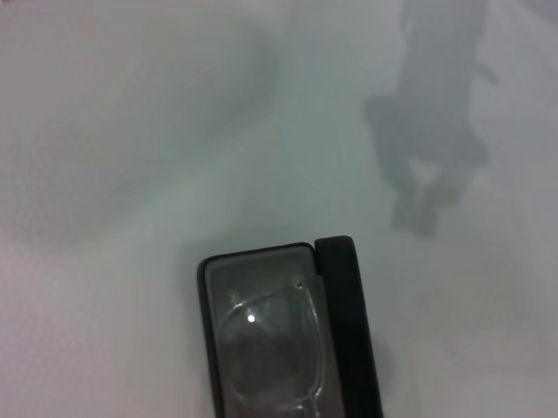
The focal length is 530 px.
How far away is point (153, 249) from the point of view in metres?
0.282

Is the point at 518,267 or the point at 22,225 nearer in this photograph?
the point at 22,225

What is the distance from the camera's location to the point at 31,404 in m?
0.250

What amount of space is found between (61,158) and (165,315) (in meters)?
0.097

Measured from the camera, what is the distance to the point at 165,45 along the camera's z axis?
299 millimetres

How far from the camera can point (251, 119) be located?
1.026 feet

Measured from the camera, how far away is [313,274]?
294mm

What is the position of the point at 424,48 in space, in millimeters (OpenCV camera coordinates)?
(97, -113, 370)

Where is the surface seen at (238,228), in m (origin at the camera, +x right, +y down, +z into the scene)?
(-0.026, 0.010, 0.300)

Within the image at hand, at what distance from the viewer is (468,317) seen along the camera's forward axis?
0.354 meters

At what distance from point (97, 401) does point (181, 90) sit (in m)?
0.169

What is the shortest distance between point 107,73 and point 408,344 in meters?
0.238

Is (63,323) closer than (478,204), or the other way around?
(63,323)

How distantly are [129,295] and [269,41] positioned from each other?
17.2 centimetres

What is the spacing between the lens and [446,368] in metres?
0.342

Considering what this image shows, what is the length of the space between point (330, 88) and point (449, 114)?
3.67 inches

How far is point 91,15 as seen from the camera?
0.936 ft

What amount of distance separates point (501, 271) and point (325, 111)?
16.7 cm

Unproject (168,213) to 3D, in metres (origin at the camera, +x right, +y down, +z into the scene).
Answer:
(-0.063, 0.002, 0.287)

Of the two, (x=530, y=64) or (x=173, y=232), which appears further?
(x=530, y=64)

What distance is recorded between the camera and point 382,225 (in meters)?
0.337
